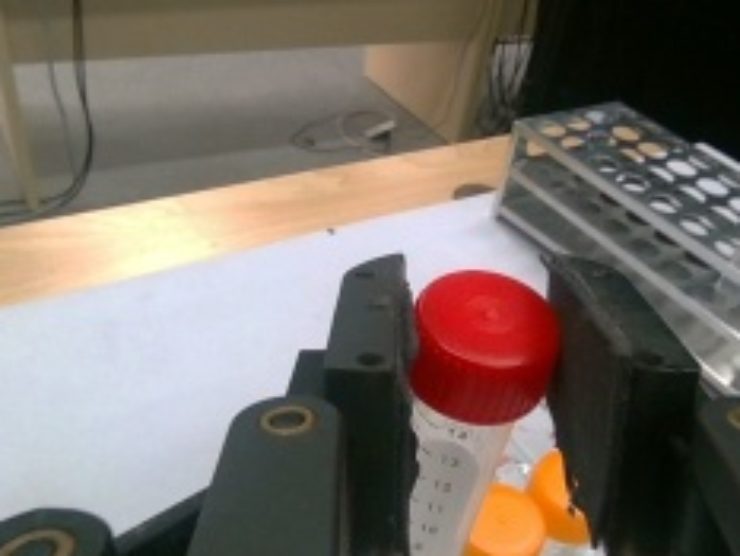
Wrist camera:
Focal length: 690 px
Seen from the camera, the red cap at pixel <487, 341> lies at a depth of 10 cm.
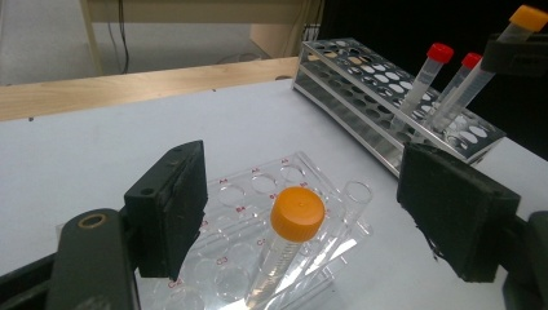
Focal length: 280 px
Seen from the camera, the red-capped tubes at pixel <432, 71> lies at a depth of 28 cm.
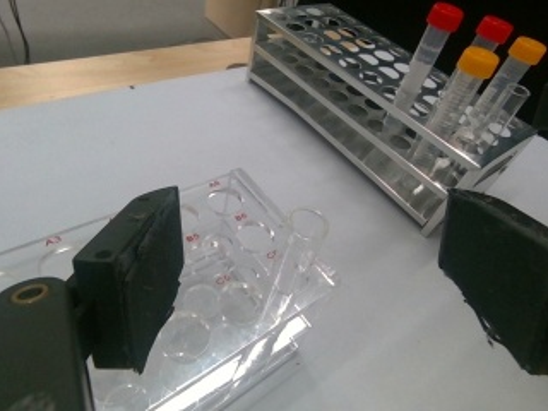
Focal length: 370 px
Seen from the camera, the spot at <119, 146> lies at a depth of 29 cm.
